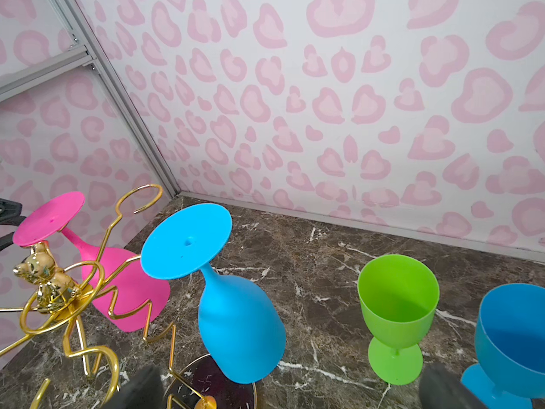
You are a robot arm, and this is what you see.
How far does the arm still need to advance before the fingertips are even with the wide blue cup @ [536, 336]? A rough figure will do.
About 15 cm.
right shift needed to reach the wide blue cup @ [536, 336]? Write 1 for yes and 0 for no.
1
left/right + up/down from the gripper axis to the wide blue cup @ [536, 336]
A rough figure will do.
Right 25 cm, then down 15 cm.
